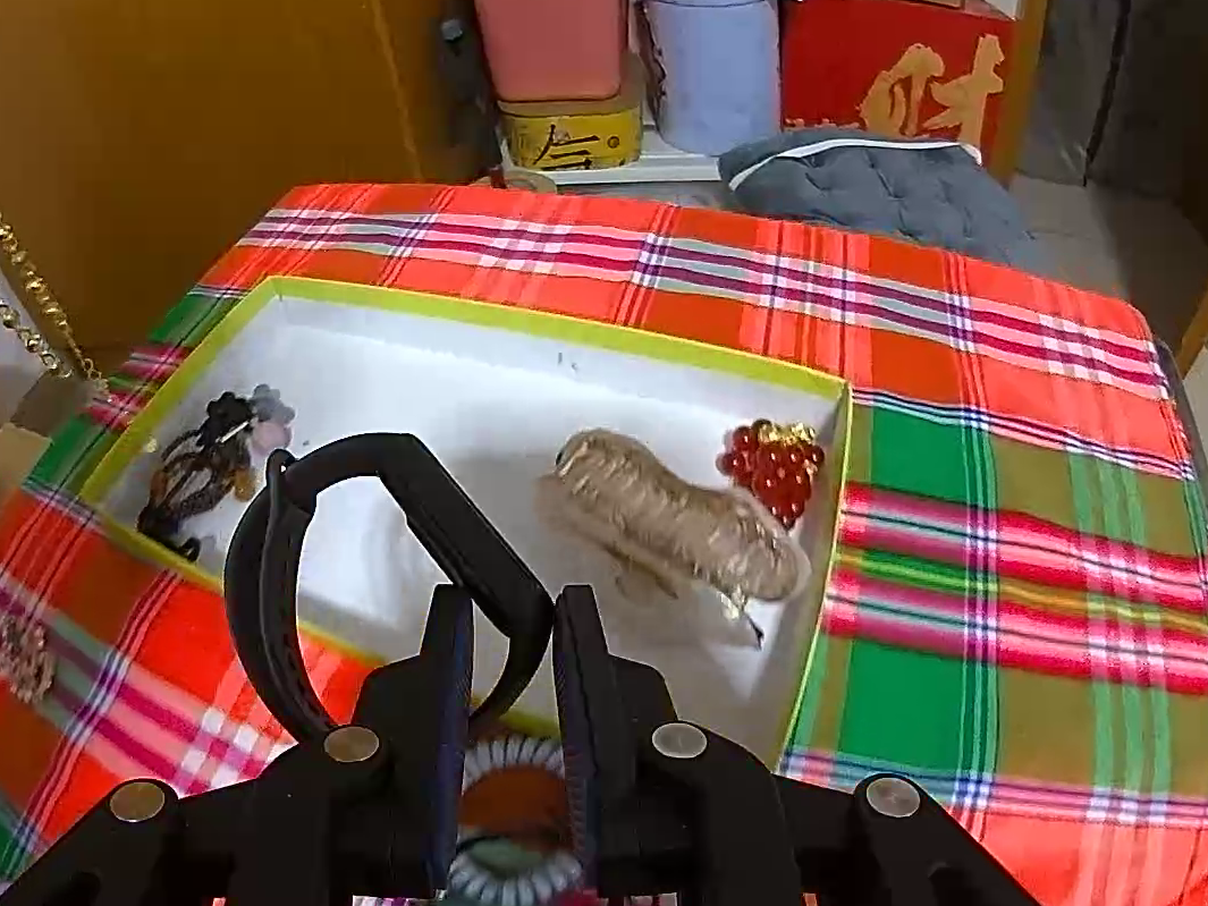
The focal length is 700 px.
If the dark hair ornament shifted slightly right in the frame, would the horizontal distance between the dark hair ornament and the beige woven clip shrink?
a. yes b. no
a
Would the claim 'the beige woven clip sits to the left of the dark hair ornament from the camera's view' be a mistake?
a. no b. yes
b
